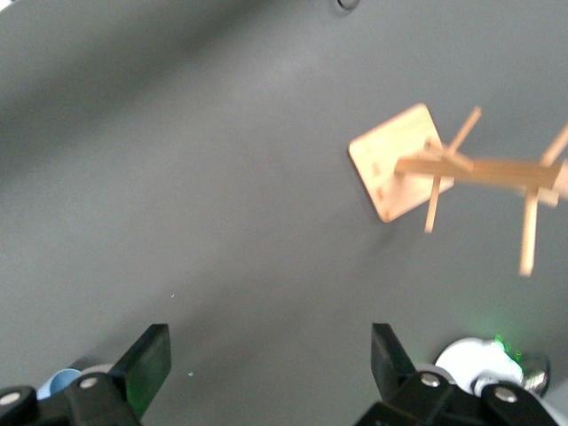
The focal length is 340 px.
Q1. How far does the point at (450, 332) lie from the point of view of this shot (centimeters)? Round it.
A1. 71 cm

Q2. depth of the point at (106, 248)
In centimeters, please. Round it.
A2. 59 cm

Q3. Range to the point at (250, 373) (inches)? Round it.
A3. 26 in

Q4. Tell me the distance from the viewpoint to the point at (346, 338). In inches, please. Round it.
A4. 27 in

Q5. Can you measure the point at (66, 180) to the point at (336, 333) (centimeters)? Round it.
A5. 55 cm

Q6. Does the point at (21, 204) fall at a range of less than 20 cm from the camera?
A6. no

